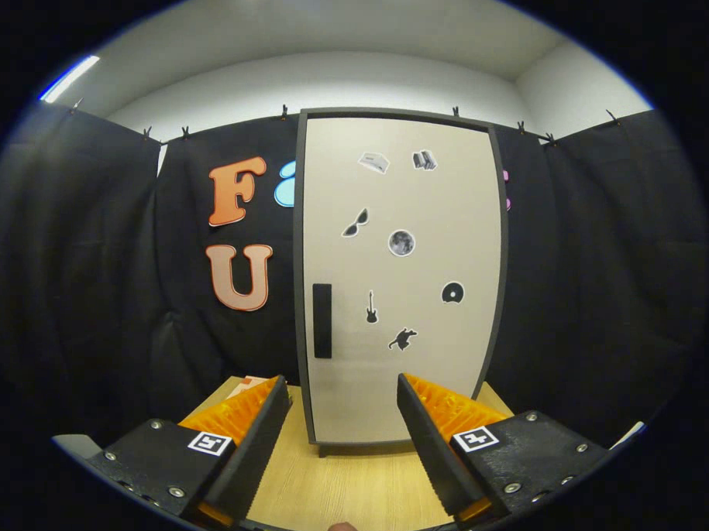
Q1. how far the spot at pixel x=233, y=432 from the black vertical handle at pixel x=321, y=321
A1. 220 millimetres

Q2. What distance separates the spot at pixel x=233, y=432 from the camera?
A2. 74 millimetres

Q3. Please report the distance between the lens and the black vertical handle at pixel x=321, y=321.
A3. 294 millimetres

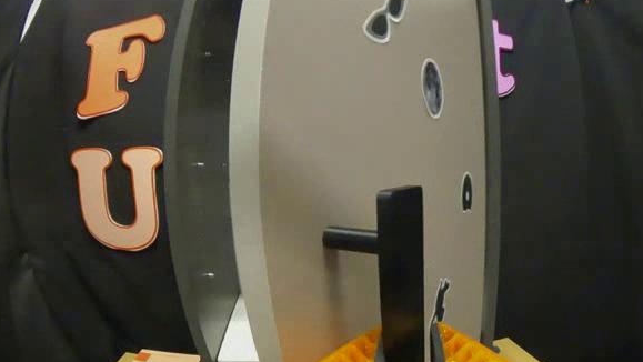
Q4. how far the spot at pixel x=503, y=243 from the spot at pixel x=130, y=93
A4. 1038 millimetres

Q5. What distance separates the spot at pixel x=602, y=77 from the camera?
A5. 730 millimetres

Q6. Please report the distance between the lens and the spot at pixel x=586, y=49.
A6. 763 millimetres

